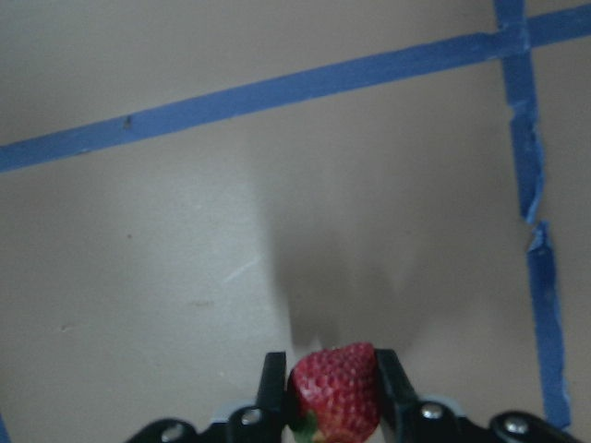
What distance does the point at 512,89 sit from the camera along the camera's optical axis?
14.3cm

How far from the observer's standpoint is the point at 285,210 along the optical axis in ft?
0.520

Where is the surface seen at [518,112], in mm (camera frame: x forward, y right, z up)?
(144, 75, 37)

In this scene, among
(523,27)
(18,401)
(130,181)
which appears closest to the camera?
(523,27)

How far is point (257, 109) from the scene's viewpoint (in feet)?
0.500

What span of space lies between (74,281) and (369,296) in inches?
4.63

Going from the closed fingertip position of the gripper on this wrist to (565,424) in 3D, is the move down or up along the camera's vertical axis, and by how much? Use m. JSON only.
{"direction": "down", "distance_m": 0.020}

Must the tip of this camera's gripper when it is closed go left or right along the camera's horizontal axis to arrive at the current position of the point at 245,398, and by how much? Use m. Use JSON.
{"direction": "left", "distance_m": 0.033}

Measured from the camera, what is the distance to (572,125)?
14.4 centimetres

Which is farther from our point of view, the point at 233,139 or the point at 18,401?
the point at 18,401

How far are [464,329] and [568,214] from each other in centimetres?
5.5

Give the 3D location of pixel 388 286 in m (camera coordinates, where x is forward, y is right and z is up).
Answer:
(0.160, 0.034, -0.024)

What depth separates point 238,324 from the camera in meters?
0.169

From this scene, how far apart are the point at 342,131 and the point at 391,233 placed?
0.133 ft

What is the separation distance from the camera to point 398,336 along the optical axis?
0.164 m

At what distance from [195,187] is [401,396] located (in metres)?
0.100

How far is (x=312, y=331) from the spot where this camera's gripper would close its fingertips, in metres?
0.018

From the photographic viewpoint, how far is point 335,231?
0.519ft

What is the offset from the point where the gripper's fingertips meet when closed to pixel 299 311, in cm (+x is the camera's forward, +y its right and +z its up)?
(0.5, -1.1, 2.3)

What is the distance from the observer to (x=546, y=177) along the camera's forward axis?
0.148 metres

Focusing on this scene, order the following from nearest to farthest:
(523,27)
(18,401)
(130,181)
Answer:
(523,27)
(130,181)
(18,401)

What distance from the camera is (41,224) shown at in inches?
6.66

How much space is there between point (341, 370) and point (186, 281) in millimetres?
69

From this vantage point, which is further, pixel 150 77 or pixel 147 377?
pixel 147 377

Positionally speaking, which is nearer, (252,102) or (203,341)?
(252,102)

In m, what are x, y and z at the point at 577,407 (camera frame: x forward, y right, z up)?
(0.163, 0.107, -0.071)

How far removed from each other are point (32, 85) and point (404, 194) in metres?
0.142
